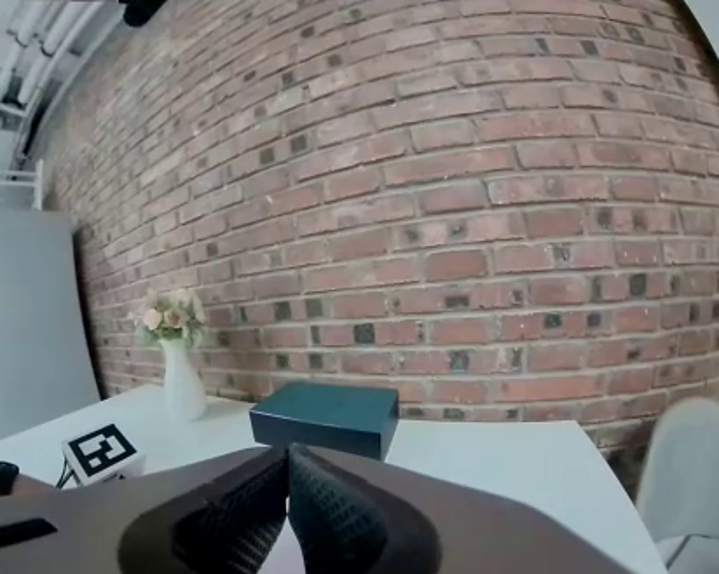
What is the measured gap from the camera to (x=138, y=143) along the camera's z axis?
66.7cm

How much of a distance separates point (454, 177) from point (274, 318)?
472mm

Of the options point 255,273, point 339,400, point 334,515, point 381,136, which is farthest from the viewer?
point 255,273

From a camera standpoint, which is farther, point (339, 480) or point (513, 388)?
point (513, 388)

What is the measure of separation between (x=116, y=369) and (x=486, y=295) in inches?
52.42

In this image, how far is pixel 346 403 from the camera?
44.5cm

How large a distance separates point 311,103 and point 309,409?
637mm

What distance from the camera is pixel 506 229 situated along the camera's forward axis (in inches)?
18.77

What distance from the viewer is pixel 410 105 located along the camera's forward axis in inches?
19.45

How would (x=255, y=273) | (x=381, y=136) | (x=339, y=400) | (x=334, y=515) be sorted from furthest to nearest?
(x=255, y=273)
(x=381, y=136)
(x=339, y=400)
(x=334, y=515)

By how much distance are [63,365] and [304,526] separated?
1.306 metres

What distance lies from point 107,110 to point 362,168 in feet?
3.962

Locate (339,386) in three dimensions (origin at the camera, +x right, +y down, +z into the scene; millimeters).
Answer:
(-36, 206, 527)

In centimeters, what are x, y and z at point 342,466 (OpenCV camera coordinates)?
(-0.3, 6.1, 7.9)

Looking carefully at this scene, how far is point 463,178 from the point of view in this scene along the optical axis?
486 millimetres

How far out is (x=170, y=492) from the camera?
0.045 m

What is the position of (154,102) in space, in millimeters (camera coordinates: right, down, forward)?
(-649, -672, 641)

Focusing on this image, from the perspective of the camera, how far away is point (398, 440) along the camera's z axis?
45.5 cm

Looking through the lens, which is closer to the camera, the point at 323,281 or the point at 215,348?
the point at 323,281

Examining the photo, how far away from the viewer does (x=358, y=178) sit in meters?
0.525

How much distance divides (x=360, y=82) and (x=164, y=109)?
2.119 ft

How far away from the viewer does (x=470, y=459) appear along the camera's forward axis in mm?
386

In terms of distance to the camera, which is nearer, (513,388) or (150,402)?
(513,388)
